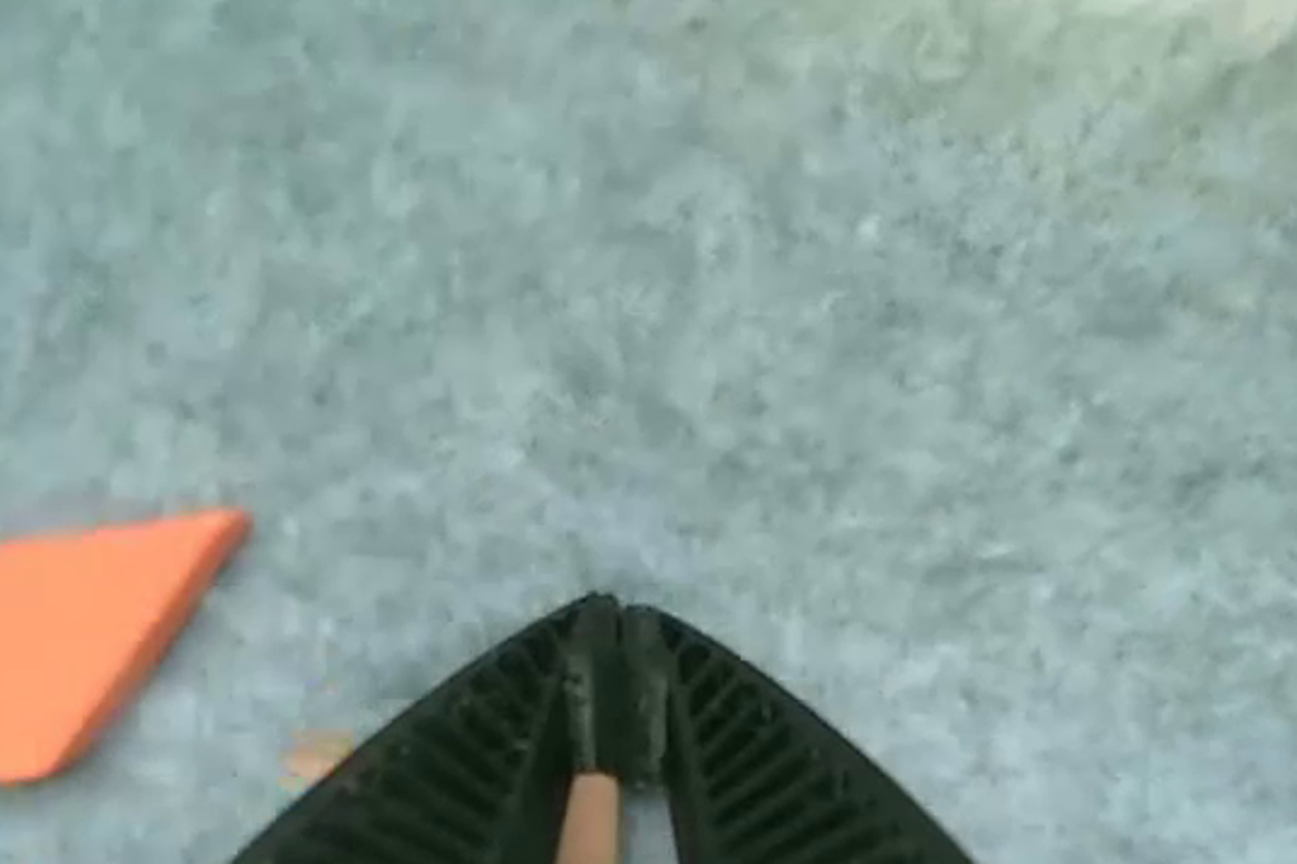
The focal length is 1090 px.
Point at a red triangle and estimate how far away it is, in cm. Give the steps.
Position in the image: (20, 640)
Opposite edges: (51, 536), (82, 749)
Size in the image = sqrt((82 - 51)^2 + (749 - 536)^2) = 215 px
Physical size ≈ 2.3 cm
Depth = focal length * physical size / size in the image = 1090 * 2.3 / 215 = 11.7 cm
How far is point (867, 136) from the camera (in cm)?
11.4
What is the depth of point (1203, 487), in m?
0.115
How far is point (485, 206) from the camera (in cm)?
11.6
